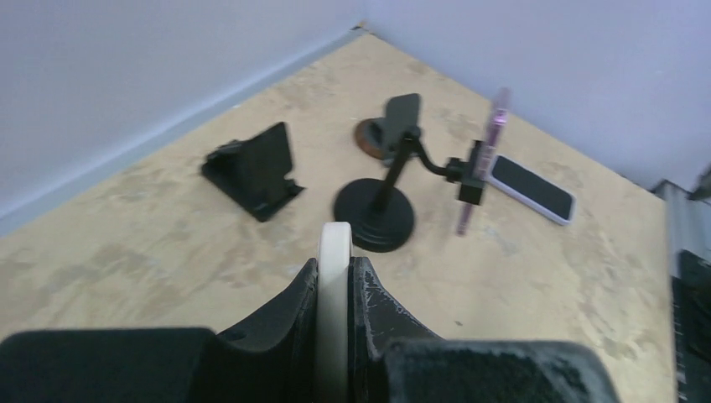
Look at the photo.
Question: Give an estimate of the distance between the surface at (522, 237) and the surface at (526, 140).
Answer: 25.4 cm.

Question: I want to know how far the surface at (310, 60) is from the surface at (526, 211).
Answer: 47.5 cm.

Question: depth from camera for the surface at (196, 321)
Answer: 34.8 cm.

